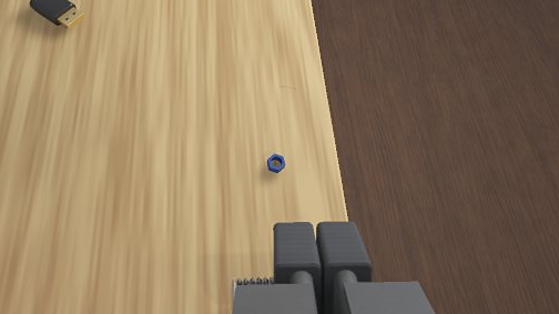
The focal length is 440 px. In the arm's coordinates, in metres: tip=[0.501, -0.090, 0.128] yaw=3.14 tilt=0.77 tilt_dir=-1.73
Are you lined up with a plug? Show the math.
Plug: pixel (56, 9)
Going straight down, the gripper lands at: (263, 310)
Error right in the image ≈ -0.133 m
Error up in the image ≈ 0.182 m
Image right, in the arm's axes = (cos(yaw), sin(yaw)) = (cos(3.14), sin(3.14)) = (-1.000, 0.002)
Image up, in the arm's axes = (-sin(yaw), cos(yaw)) = (-0.002, -1.000)
Move = error right · image right + error up · image up = -0.133 · (-1.000, 0.002) + 0.182 · (-0.002, -1.000) = (0.133, -0.182) m
Goal = tip + move = (0.501, -0.090) + (0.133, -0.182) = (0.634, -0.272) m
Distance to move = √(0.133² + (-0.182)²) = 0.225 m
Lined up (within 0.02 m)? 0.225 ≥ 0.02, so no
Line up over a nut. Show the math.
Nut: pixel (277, 159)
Going straight down, the gripper lands at: (263, 310)
Error right in the image ≈ 0.012 m
Error up in the image ≈ 0.086 m
Image right, in the arm's axes = (cos(yaw), sin(yaw)) = (cos(3.14), sin(3.14)) = (-1.000, 0.002)
Image up, in the arm's axes = (-sin(yaw), cos(yaw)) = (-0.002, -1.000)
Move = error right · image right + error up · image up = 0.012 · (-1.000, 0.002) + 0.086 · (-0.002, -1.000) = (-0.012, -0.086) m
Goal = tip + move = (0.501, -0.090) + (-0.012, -0.086) = (0.489, -0.176) m
Distance to move = √((-0.012)² + (-0.086)²) = 0.087 m
Lined up already (within 0.02 m)? 0.087 ≥ 0.02, so no
